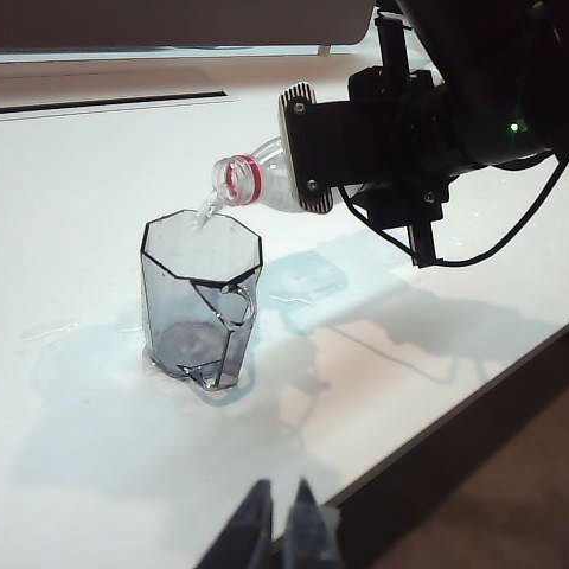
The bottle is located 27.9 cm from the end effector's fingertips.
